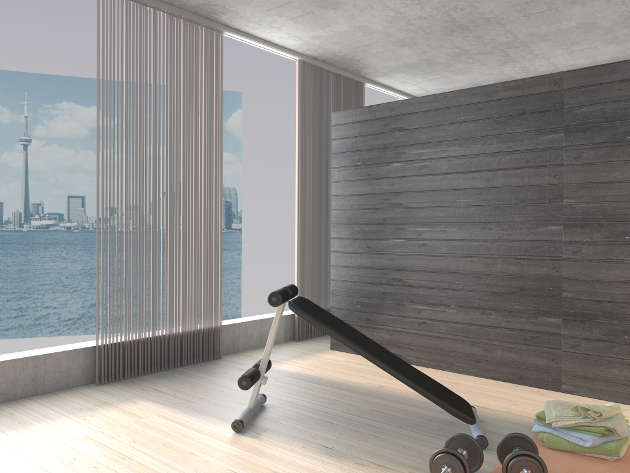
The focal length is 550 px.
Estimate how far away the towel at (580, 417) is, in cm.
277.6
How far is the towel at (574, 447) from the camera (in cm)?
275.6
